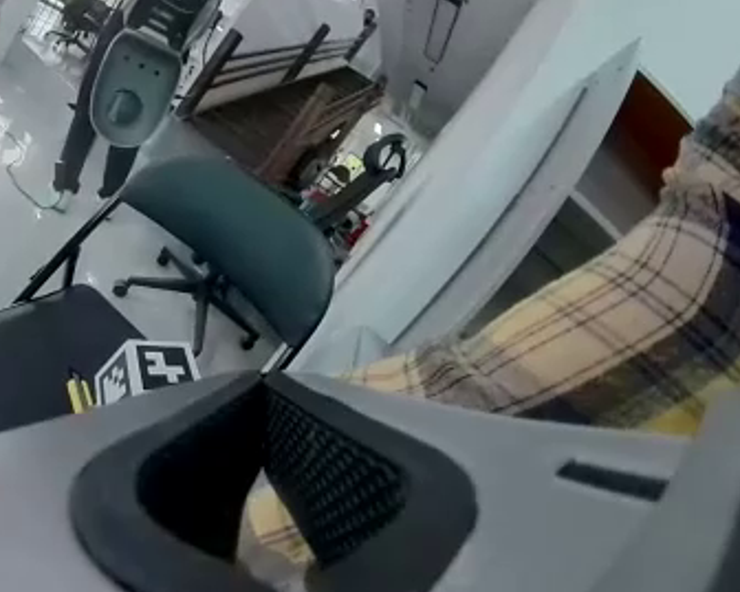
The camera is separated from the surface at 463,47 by 2.99 m.
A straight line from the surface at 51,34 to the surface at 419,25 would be 4.13 m long.
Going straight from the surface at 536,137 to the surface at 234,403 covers 0.59 m.
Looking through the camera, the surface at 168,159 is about 0.50 m away.
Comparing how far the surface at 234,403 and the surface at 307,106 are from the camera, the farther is the surface at 307,106.
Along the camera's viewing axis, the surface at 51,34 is 1.62 m out.
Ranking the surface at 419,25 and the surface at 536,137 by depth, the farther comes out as the surface at 419,25.
